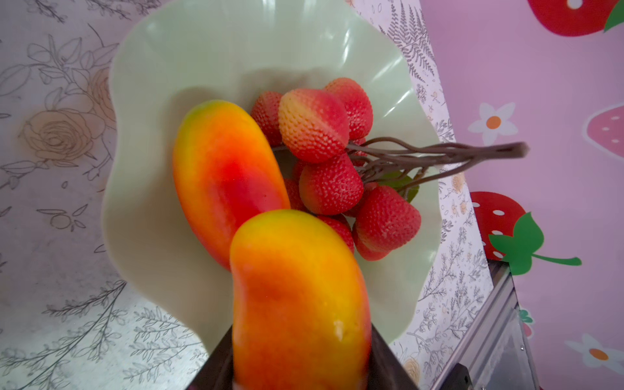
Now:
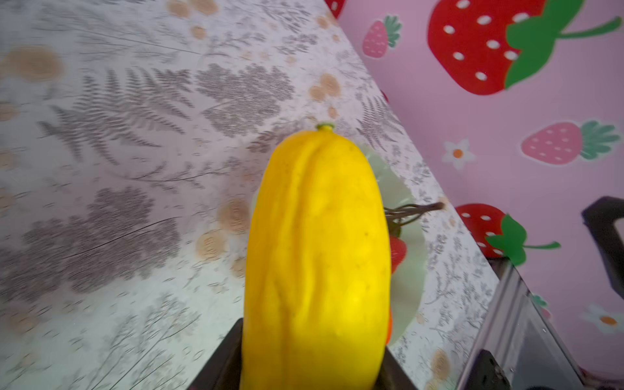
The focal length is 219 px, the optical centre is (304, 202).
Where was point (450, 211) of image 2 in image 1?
[464, 193]
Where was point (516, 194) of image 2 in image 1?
[552, 191]
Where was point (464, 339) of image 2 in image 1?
[442, 349]
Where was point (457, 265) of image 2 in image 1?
[456, 261]
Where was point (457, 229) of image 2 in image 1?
[466, 218]
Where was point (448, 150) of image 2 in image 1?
[481, 116]
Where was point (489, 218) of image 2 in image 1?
[503, 214]
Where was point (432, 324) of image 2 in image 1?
[411, 328]
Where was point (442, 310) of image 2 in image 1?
[427, 313]
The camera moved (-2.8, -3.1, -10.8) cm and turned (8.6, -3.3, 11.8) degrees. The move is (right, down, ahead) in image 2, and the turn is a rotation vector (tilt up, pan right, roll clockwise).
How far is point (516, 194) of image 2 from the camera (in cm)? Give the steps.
Match in image 1: (552, 191)
Lens distortion: small
Without the rotation = (552, 191) rotated by (-8.6, 3.3, -11.8) degrees = (574, 169)
Disparity in x = 574 - 516 = 58 px
Pixels from centre = 574 - 304 = 270 px
Depth = (focal length * move right - pixels from centre * move ahead) / disparity = (219 * (-2.8) - 270 * (-10.8)) / 58 = (-613.2 - (-2916)) / 58 = 2302.8 / 58 = 39.7 cm
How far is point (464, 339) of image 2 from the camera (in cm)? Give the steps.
Match in image 1: (442, 349)
Lens distortion: small, but non-square pixels can throw off triangulation
Depth ≈ 35.2 cm
